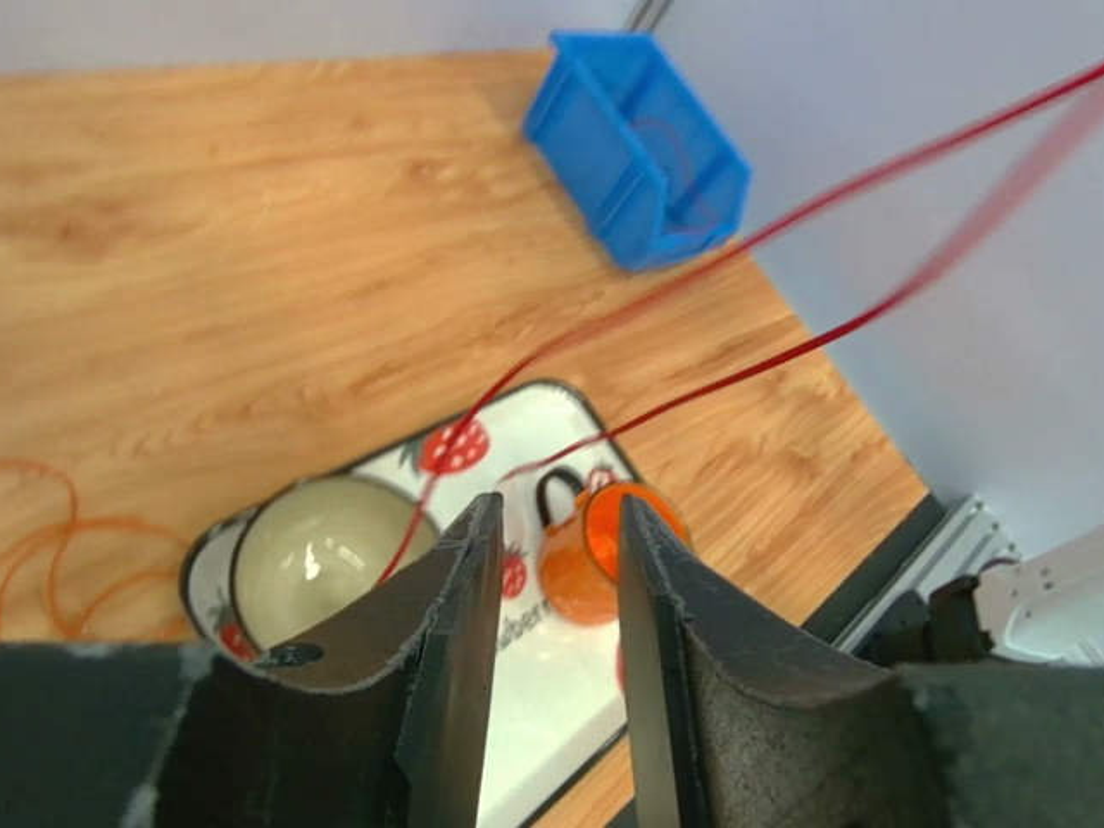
[request] Longest visible extent of the blue bin @ <647, 164>?
A: 19.7 in
B: 10.3 in
[reply] B: 10.3 in
[request] Looking at the picture, what's the actual width of the blue bin @ <647, 164>?
A: 9.9 in
B: 7.0 in
[reply] B: 7.0 in
[request] What's the camera depth reading for the tray?
A: 20.6 in
B: 41.6 in
C: 5.1 in
D: 10.2 in
[reply] A: 20.6 in
[request] From where this photo was taken, how far away is the blue bin @ <647, 164>?
A: 127.7 in
B: 27.8 in
C: 59.6 in
[reply] B: 27.8 in
